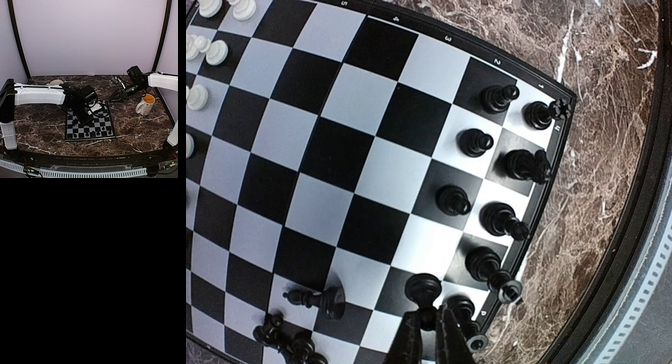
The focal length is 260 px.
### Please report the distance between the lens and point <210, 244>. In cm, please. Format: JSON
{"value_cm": 12.3}

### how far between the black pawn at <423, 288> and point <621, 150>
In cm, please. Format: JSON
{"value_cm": 19.6}

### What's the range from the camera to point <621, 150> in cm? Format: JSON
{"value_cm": 17.5}

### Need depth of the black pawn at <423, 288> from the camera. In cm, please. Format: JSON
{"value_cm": 10.0}

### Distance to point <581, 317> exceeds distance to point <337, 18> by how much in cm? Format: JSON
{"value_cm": 6.3}

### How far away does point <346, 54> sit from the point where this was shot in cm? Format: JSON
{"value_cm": 12.6}

